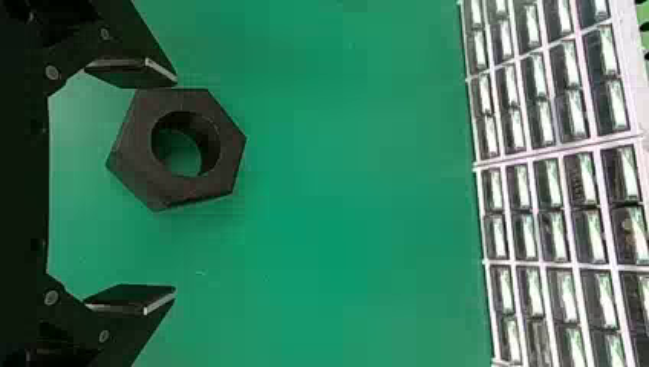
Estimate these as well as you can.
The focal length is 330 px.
5.9 inches — is the nut at pixel <225, 150> closer than that to the camera? (yes/no)
=> No.
Of the surface at <354, 280> and the surface at <88, 193>, which sits deeper in the scene?
=> surface at <354, 280>
Could you work out the distance between the surface at <305, 343> and the nut at pixel <225, 150>, in inches? A rough figure will do. Just the number.
=> 8
the depth at the surface at <319, 49>, in inches? A rough figure will do. Just the number.
=> 16
What's the depth of the surface at <574, 37> in this frame, in inches? A rough figure will do. Just the number.
=> 19
what is distance between the surface at <395, 306> and the surface at <314, 25>
[inches] A rough figure will do. Just the number.
=> 14
Need to know the nearer one: the surface at <305, 343> or the surface at <314, 25>.
=> surface at <305, 343>
